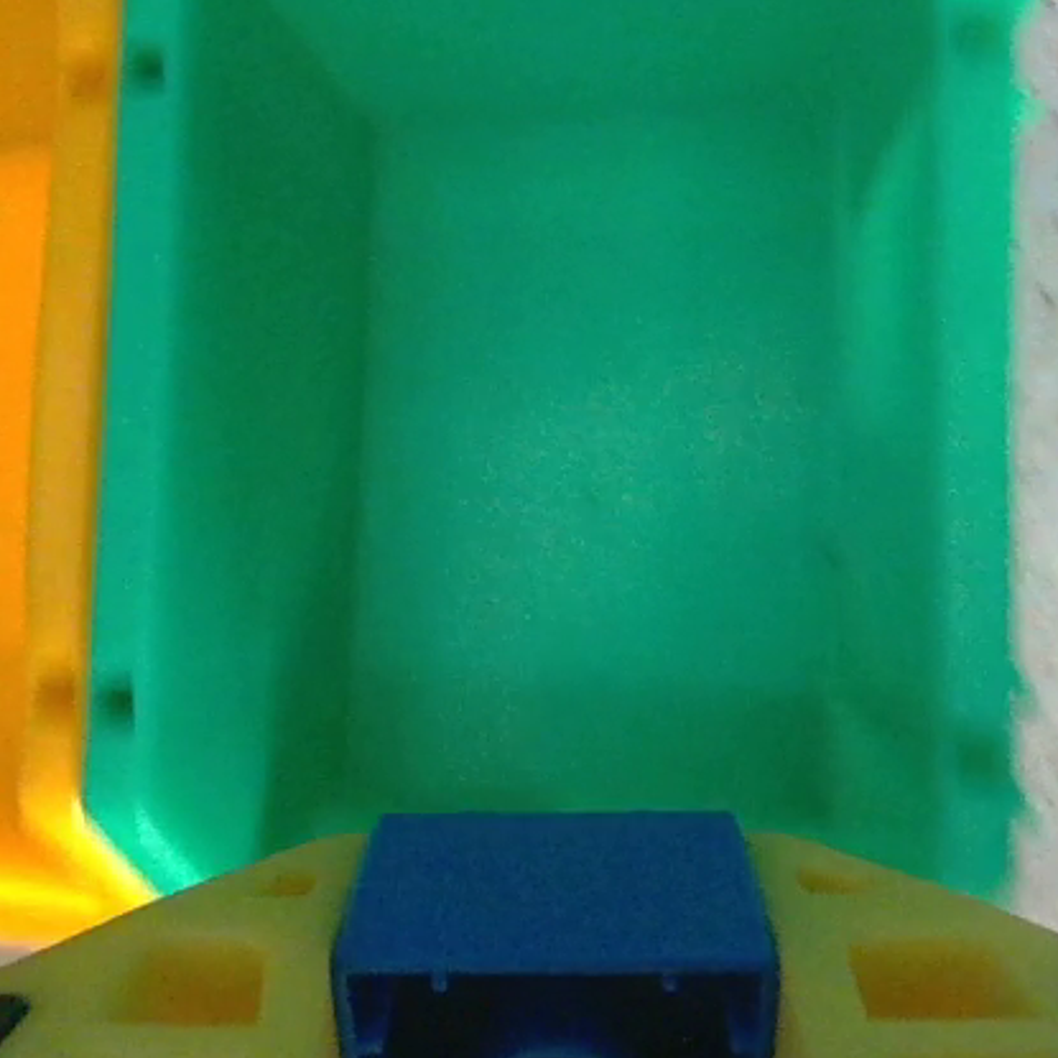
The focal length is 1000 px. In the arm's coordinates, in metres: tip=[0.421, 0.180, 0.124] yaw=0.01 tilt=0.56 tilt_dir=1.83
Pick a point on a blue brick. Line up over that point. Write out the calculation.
Blue brick: pixel (559, 947)
Going straight down, the gripper lands at: (559, 888)
Offset right in the image: about 0.004 m
Offset up in the image: about 0.004 m
Image right, in the arm's axes = (cos(yaw), sin(yaw)) = (cos(0.01), sin(0.01)) = (1.000, 0.010)
Image up, in the arm's axes = (-sin(yaw), cos(yaw)) = (-0.010, 1.000)
Move = offset right * image right + offset up * image up = 0.004 * (1.000, 0.010) + 0.004 * (-0.010, 1.000) = (0.004, 0.004) m
Target = tip + move = (0.421, 0.180) + (0.004, 0.004) = (0.425, 0.184) m
Distance to move = sqrt(0.004^2 + 0.004^2) = 0.006 m
Already lined up (within 0.02 m)? 0.006 < 0.02, so yes
